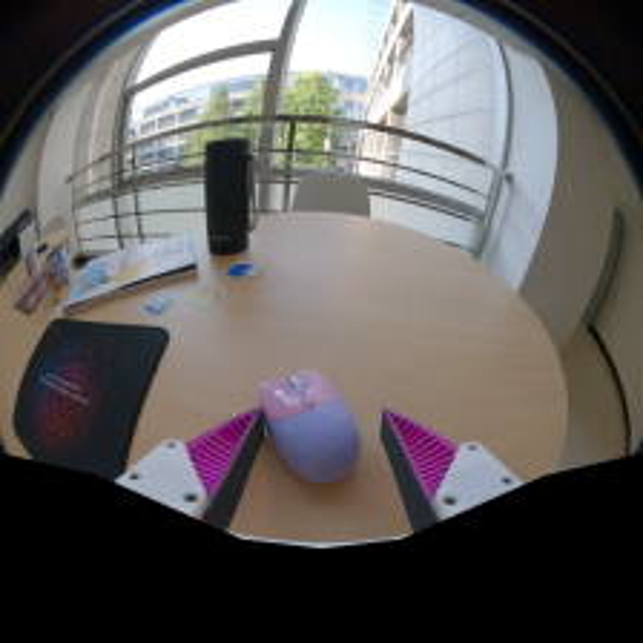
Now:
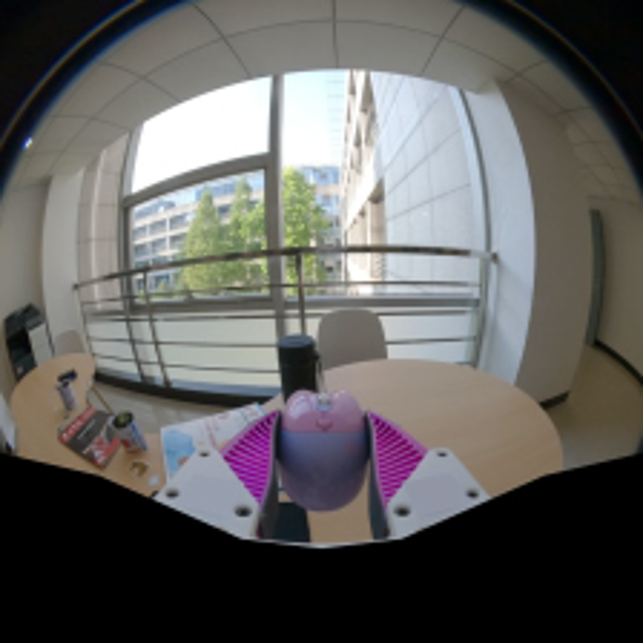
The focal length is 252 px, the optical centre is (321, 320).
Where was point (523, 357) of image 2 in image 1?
[521, 286]
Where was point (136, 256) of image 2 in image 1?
[130, 135]
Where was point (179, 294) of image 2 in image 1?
[166, 161]
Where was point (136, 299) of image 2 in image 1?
[124, 174]
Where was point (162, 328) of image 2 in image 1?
[145, 198]
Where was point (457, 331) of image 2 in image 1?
[456, 236]
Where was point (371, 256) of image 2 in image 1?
[373, 135]
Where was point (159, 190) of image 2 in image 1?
[161, 76]
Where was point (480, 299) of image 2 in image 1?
[486, 214]
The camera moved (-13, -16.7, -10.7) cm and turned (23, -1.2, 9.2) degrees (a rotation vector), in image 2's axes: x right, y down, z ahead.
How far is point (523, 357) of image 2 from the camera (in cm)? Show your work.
Same point in image 1: (521, 286)
Lens distortion: too large to triangulate
Depth ≈ 114.4 cm
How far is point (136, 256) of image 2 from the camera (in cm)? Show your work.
Same point in image 1: (130, 135)
Lens distortion: too large to triangulate
Depth ≈ 172.7 cm
